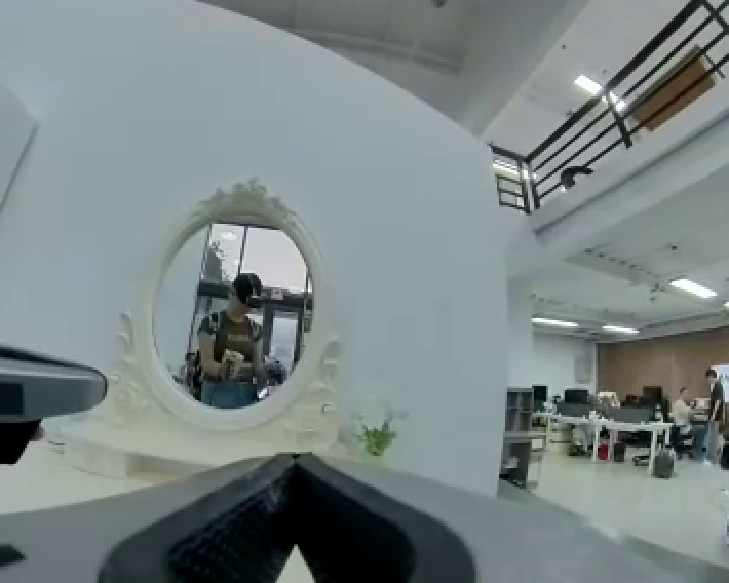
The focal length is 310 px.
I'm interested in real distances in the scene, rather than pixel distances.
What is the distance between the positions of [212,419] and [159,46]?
149.5cm

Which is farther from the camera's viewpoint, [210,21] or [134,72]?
[210,21]

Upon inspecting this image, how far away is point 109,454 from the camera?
503mm

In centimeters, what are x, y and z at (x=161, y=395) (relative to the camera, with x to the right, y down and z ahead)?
(-52.3, 27.6, 66.7)

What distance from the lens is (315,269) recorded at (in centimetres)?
86.1

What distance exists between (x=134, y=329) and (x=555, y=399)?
6846 millimetres

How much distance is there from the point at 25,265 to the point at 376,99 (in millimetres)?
1395

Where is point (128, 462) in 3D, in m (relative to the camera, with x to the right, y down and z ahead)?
(-0.535, 0.409, 0.525)

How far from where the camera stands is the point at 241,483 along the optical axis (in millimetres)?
74

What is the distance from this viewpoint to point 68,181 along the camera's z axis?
71.1cm

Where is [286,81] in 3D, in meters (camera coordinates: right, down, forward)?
(-0.264, -0.809, 1.026)

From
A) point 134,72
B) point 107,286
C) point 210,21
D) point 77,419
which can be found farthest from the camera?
point 210,21

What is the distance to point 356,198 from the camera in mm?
968

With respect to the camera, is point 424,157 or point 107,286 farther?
point 424,157

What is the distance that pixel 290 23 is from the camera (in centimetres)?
367.5

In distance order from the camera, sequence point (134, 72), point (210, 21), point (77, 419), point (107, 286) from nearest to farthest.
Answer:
point (77, 419) < point (107, 286) < point (134, 72) < point (210, 21)

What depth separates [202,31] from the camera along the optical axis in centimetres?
100.2

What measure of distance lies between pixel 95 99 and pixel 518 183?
385.2 centimetres

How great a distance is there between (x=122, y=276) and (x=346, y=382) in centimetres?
71.9

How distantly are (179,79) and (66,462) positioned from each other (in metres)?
1.334

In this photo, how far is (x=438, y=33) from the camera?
3870 mm

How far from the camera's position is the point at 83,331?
64.3cm
